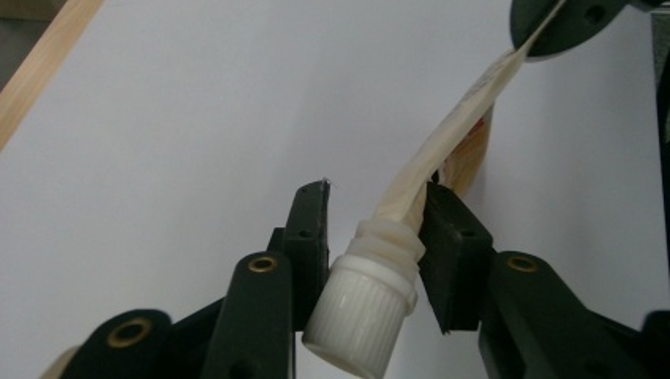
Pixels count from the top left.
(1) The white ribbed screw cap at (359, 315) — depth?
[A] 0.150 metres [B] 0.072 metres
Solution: [B]
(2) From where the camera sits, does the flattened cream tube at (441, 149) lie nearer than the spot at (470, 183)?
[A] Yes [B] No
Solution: [A]
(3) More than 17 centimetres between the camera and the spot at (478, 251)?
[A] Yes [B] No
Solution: [B]
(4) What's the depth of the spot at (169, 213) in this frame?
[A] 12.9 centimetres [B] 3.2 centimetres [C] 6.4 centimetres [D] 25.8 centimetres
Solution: [D]
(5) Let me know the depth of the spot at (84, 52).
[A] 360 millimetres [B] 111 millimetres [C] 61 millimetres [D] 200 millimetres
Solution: [A]
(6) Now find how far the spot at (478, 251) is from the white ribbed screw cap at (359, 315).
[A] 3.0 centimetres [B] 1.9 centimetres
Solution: [A]
